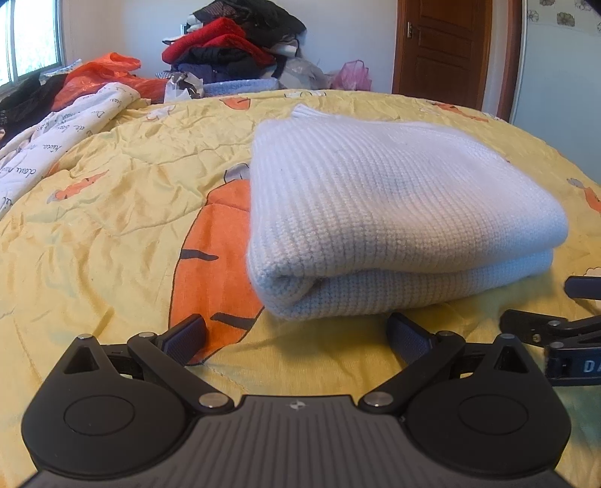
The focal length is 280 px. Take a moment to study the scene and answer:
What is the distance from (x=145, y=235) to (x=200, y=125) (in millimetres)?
280

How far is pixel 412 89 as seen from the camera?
191.0 centimetres

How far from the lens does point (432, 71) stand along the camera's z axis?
177.8 cm

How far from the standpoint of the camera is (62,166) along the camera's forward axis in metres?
0.318

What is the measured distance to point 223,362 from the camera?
0.128m

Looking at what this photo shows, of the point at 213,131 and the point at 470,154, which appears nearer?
the point at 470,154

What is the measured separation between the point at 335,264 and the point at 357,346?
0.164ft

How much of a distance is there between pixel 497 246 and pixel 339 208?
0.092 meters

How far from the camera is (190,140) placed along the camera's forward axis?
1.162ft

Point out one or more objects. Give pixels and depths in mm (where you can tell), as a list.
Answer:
- yellow quilt (113,225): 206 mm
- orange garment (109,73): 630 mm
- white printed blanket (56,139)
- brown door (443,49): 1632 mm
- white knitted sweater (391,210): 125 mm

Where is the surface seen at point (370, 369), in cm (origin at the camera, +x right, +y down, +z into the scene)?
(3.6, 5.8, 12.3)

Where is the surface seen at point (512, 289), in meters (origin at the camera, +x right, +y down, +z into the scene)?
(0.153, 0.029, 0.153)

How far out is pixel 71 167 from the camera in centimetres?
32.9

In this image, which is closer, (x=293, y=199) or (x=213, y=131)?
(x=293, y=199)

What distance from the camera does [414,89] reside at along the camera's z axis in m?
1.906

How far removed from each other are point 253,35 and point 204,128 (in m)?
1.498

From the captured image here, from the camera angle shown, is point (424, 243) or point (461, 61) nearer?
point (424, 243)

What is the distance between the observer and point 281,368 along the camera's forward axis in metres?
0.126
